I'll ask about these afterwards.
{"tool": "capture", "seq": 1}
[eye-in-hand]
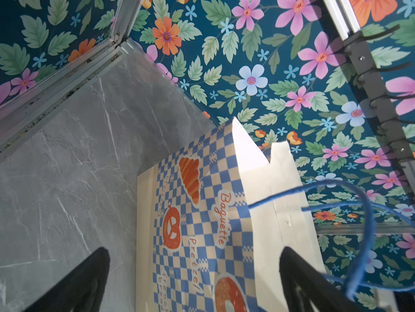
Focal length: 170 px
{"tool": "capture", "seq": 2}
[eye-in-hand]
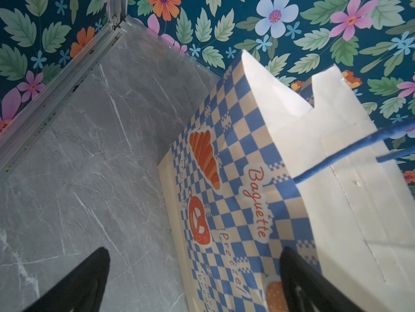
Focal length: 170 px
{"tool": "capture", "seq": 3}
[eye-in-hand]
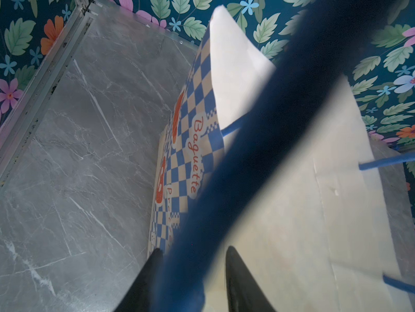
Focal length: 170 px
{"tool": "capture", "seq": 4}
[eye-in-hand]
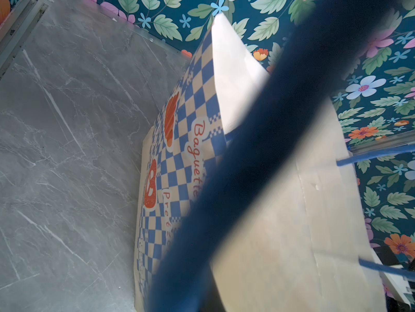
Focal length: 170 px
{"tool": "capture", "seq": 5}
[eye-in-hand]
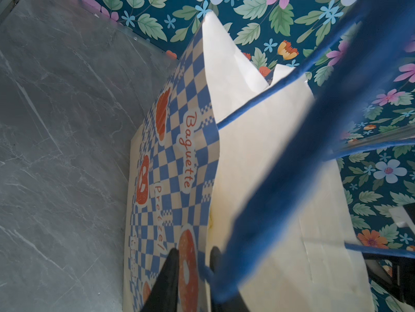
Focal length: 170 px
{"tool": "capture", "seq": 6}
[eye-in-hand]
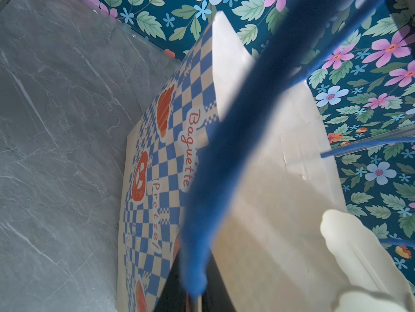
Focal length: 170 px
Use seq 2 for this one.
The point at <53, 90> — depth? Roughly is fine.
Estimated at 346 millimetres.

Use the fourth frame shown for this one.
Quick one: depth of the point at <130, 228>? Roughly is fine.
The point at <130, 228> sits about 302 millimetres away.

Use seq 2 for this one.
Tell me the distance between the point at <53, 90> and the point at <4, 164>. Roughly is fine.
About 165 millimetres.

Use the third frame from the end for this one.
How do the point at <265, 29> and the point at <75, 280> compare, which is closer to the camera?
The point at <75, 280> is in front.

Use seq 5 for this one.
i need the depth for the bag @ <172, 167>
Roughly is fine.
About 133 millimetres.

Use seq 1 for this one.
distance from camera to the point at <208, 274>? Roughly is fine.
The camera is 184 millimetres from the point at <208, 274>.

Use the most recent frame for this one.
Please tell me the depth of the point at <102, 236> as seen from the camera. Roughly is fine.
The camera is 281 millimetres from the point at <102, 236>.

